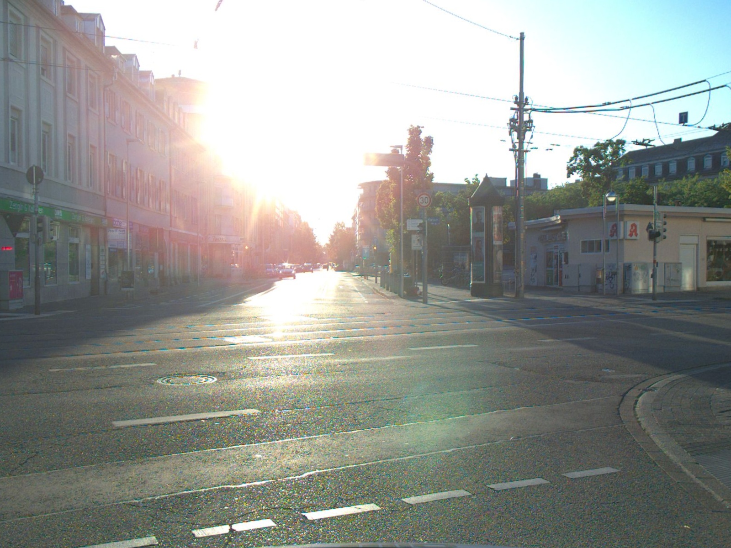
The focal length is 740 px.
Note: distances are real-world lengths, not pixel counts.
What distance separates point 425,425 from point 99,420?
3.16 metres

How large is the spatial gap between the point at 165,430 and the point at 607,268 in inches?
1170

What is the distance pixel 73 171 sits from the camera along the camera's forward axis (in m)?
33.6

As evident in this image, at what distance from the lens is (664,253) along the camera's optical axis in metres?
36.3

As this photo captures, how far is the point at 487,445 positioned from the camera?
643cm

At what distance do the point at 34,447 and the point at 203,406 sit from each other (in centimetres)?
202

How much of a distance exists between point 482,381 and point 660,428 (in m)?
2.91

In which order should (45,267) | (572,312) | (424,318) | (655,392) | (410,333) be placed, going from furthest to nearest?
(45,267) > (572,312) > (424,318) > (410,333) > (655,392)

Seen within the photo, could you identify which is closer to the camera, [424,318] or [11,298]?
[424,318]

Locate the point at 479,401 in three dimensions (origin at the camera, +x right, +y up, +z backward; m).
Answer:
(1.24, -1.32, -8.06)

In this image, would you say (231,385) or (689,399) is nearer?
(689,399)

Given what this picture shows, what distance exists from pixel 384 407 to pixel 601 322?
11447mm

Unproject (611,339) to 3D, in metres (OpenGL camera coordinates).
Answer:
(4.85, -1.22, -14.59)

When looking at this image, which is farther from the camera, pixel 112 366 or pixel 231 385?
pixel 112 366

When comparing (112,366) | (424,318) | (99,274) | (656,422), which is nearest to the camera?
(656,422)

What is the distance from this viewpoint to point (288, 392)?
8.64 metres

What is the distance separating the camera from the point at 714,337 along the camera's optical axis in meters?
14.9

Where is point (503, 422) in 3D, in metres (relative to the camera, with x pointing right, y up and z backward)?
(1.35, -1.38, -7.24)

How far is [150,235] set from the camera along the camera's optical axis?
39636 mm

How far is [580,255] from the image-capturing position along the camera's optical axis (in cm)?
3780

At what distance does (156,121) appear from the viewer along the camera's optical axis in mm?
48695

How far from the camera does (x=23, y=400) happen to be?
322 inches

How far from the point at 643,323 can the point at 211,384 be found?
11.7 m
